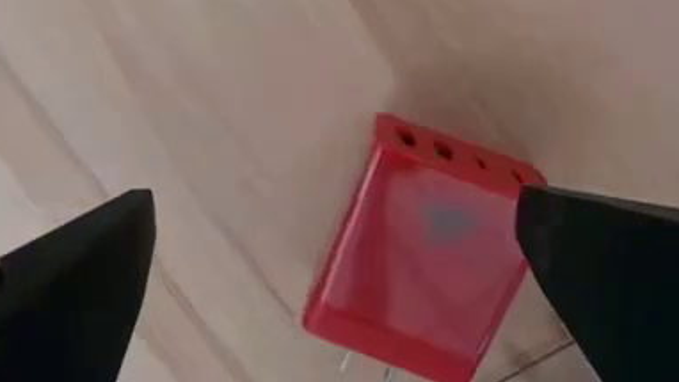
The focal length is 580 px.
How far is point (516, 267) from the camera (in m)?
0.133
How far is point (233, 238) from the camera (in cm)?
17.6
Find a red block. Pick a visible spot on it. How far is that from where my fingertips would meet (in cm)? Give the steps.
Where the fingertips would meet: pixel (345, 216), depth ≈ 10.9 cm
Red block: pixel (422, 251), depth ≈ 13.6 cm
Ahead = object depth - fingertip depth = 13.6 - 10.9 = 2.7 cm
Right of the fingertips ≈ 2.1 cm
Down from the fingertips ≈ 1.3 cm
Distance = √(ahead² + right² + down²) = √(2.7² + 2.1² + 1.3²) = 3.7 cm
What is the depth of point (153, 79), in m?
0.166
